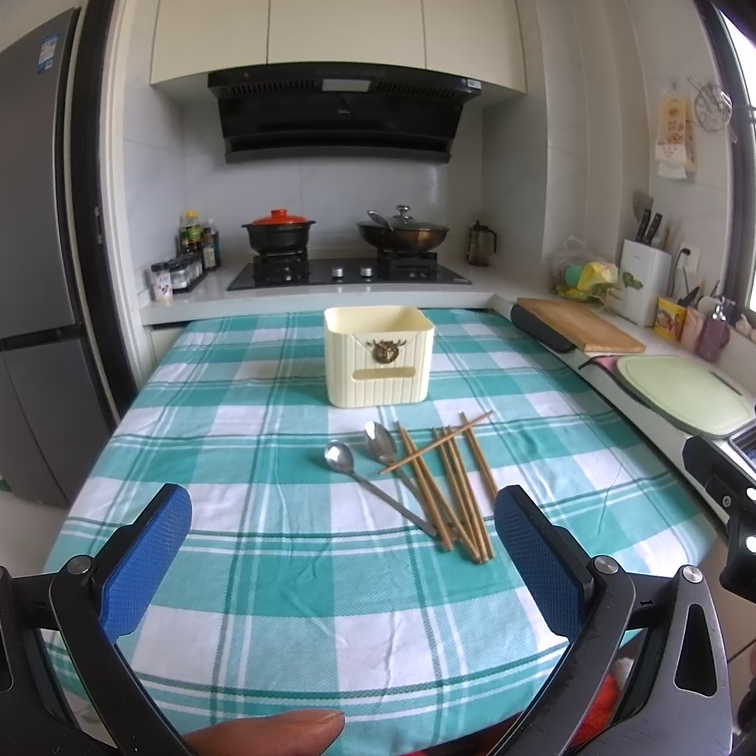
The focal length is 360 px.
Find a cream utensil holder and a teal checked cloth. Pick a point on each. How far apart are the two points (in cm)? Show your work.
Cream utensil holder: pixel (378, 350), depth ≈ 51.7 cm
Teal checked cloth: pixel (298, 594), depth ≈ 28.8 cm
Offset in the image plane ≈ 26.0 cm
Depth offset = 51.7 − 28.8 = 22.9 cm
Distance = √(offset in the image plane² + depth offset²) = √(26.0² + 22.9²) = 34.6 cm
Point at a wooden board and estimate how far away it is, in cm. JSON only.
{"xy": [588, 332], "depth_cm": 66.4}
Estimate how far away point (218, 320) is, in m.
0.925
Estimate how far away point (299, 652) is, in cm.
23.4
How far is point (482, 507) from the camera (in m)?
0.377
